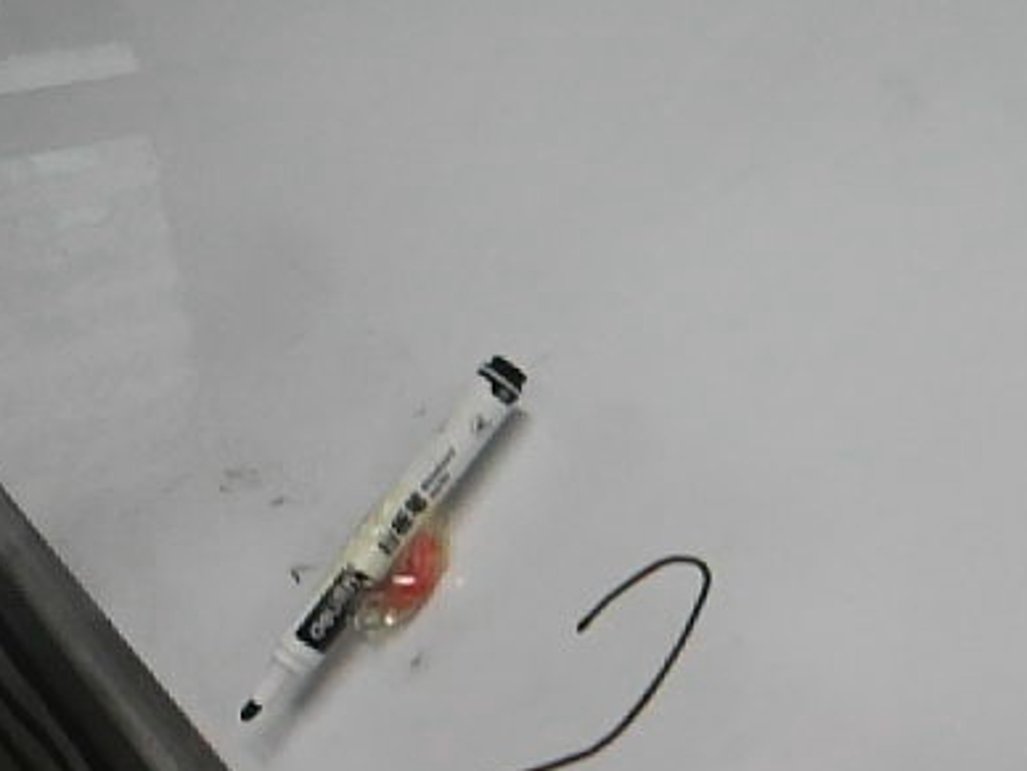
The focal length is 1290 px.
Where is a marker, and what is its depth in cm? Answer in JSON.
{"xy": [491, 404], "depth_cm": 39.6}
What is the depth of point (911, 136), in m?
0.385
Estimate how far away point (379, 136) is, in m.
0.520
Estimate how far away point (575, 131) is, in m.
0.463
